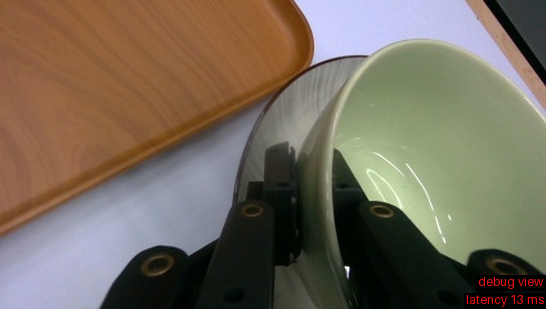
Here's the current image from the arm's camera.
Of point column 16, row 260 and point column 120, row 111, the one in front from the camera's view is point column 16, row 260.
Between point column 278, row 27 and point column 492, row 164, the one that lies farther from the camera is point column 278, row 27.
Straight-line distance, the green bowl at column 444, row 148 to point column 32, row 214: 17 centimeters.
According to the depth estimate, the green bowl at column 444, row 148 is 13 centimeters from the camera.
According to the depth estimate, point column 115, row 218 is 11 centimeters from the camera.
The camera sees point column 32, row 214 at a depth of 9 centimeters.
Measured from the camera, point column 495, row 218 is 12 centimeters away.
